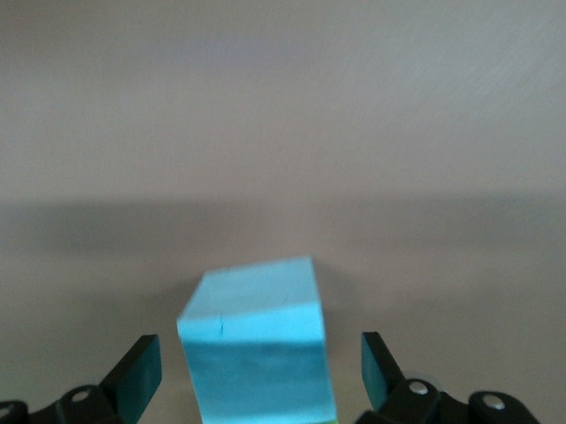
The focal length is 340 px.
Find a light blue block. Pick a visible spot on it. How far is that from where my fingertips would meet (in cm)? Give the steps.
Where the fingertips would meet: at (262, 337), depth ≈ 16.4 cm
Light blue block: at (250, 326), depth ≈ 13.6 cm
Forward = object depth - fingertip depth = 13.6 - 16.4 = -2.8 cm
Right of the fingertips ≈ -0.3 cm
Down from the fingertips ≈ -1.5 cm
Total distance = sqrt(forward^2 + right^2 + down^2) = sqrt((-2.8)^2 + (-0.3)^2 + (-1.5)^2) = 3.2 cm
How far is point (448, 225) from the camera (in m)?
0.191
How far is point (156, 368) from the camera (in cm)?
14.5
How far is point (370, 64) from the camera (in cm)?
17.6
